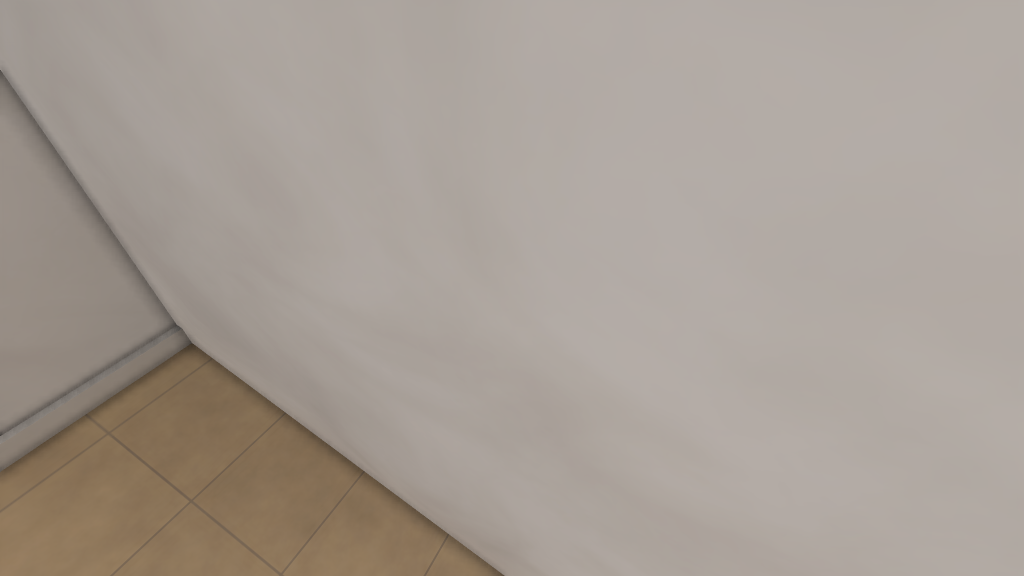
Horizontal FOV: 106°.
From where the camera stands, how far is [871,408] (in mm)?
262

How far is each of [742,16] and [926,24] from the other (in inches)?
2.61

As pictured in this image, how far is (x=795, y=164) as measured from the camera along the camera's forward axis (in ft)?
0.660

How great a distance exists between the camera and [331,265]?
508 millimetres

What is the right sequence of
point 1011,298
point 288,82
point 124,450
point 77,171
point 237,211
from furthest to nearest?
point 124,450 → point 77,171 → point 237,211 → point 288,82 → point 1011,298

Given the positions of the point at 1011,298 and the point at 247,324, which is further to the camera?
the point at 247,324

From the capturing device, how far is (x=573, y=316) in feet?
1.140

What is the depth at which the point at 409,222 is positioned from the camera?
37.9 cm

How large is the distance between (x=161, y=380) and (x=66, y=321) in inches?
12.90

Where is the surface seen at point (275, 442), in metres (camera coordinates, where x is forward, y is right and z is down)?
(1.188, -0.725, 0.474)

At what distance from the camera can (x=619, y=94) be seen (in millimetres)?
221

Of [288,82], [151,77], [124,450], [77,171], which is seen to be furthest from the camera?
[124,450]

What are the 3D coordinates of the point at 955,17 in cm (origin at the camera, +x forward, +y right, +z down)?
(14.9, 17.0, -10.4)

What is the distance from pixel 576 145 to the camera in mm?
251

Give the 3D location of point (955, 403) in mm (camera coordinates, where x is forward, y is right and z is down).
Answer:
(234, 268, 70)

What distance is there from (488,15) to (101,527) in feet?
4.832

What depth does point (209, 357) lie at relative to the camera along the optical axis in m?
1.290

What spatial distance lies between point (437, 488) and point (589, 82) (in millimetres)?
935

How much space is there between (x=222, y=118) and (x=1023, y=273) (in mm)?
637

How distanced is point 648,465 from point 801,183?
340 mm

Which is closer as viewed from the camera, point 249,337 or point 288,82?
point 288,82

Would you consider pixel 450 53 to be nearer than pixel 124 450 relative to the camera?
Yes

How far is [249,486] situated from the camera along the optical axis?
1104mm
